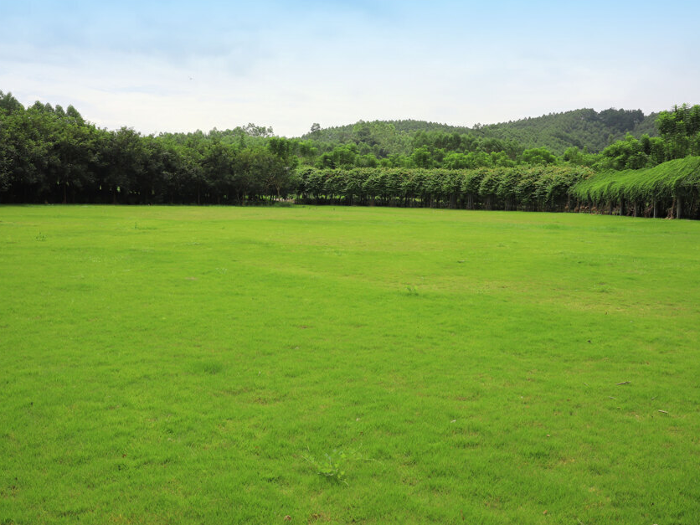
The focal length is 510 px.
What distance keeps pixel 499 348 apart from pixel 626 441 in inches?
133

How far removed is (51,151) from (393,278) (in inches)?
2699

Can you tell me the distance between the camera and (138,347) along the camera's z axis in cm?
869

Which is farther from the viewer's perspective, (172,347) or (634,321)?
(634,321)

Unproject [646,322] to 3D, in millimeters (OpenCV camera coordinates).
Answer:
(6293, 1275, 11035)

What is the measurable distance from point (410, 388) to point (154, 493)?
3.68 m

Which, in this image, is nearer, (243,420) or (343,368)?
(243,420)

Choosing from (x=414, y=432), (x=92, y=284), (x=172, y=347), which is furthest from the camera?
(x=92, y=284)

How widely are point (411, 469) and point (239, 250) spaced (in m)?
18.5

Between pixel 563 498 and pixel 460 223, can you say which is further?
pixel 460 223

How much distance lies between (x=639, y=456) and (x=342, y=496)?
3171 millimetres

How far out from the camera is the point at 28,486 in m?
4.63

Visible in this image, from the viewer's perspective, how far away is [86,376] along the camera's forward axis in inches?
289

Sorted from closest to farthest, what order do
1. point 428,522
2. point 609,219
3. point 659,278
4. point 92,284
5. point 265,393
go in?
1. point 428,522
2. point 265,393
3. point 92,284
4. point 659,278
5. point 609,219

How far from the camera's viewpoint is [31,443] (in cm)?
540

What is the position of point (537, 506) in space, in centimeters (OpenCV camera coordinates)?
(164, 213, 457)

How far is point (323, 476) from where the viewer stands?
4905 mm

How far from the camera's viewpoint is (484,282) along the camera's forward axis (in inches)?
617

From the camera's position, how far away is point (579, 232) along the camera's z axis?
3633 cm

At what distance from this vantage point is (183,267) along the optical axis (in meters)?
17.4

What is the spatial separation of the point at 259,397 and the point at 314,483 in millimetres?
2174

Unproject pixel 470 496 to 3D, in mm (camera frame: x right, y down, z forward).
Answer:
(1076, 2097, 4689)

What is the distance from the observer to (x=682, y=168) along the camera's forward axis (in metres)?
53.0
